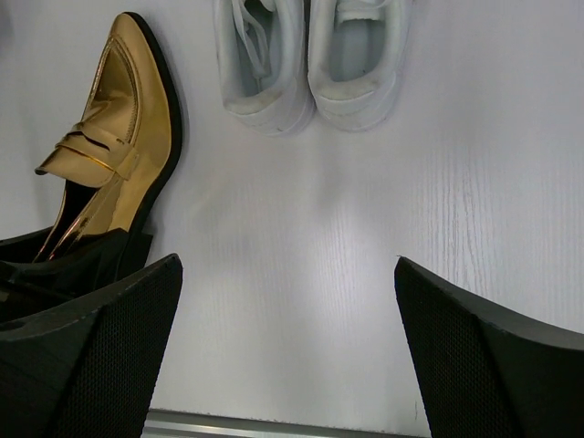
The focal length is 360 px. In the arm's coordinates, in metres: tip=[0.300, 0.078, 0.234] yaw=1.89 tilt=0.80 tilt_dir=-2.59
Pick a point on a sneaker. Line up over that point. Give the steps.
Sneaker: pixel (358, 36)
Spot straight below the gripper: (341, 216)
Error right in the image ≈ 0.016 m
Error up in the image ≈ 0.160 m
Image right, in the arm's axes = (cos(yaw), sin(yaw)) = (cos(1.89), sin(1.89)) = (-0.314, 0.949)
Image up, in the arm's axes = (-sin(yaw), cos(yaw)) = (-0.949, -0.314)
Move = error right · image right + error up · image up = 0.016 · (-0.314, 0.949) + 0.160 · (-0.949, -0.314) = (-0.157, -0.035) m
New position = tip + move = (0.300, 0.078) + (-0.157, -0.035) = (0.143, 0.043) m
Distance to move = √((-0.157)² + (-0.035)²) = 0.161 m
Lined up to begin with (within 0.02 m)? 0.161 ≥ 0.02, so no
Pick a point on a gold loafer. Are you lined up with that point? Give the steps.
Gold loafer: pixel (116, 159)
Spot straight below the gripper: (341, 216)
Error right in the image ≈ -0.201 m
Error up in the image ≈ 0.055 m
Image right, in the arm's axes = (cos(yaw), sin(yaw)) = (cos(1.89), sin(1.89)) = (-0.314, 0.949)
Image up, in the arm's axes = (-sin(yaw), cos(yaw)) = (-0.949, -0.314)
Move = error right · image right + error up · image up = -0.201 · (-0.314, 0.949) + 0.055 · (-0.949, -0.314) = (0.011, -0.208) m
New position = tip + move = (0.300, 0.078) + (0.011, -0.208) = (0.311, -0.130) m
Distance to move = √(0.011² + (-0.208)²) = 0.208 m
Lined up (within 0.02 m)? 0.208 ≥ 0.02, so no
